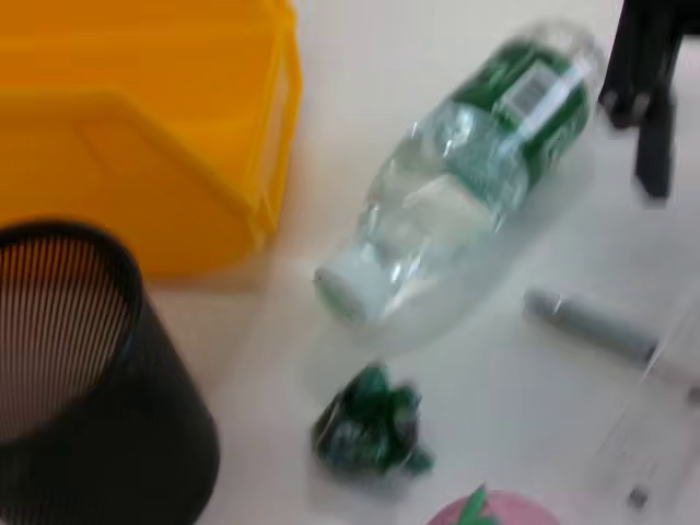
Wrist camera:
Please tell me the depth of the bottle seen at (x=470, y=176) as seen from the camera. (in centimetres) Leave out the unit.
28.9
Find the depth of the yellow bin seen at (x=143, y=121). (in centimetres) Leave out the unit.
24.2
How far is the crumpled green plastic wad seen at (x=366, y=428) from me, looking through this camera in centimetres? Leave out the unit.
24.8
Estimate the camera's range to the spot at pixel (x=494, y=421). (in centimetres) Leave out the unit.
27.0
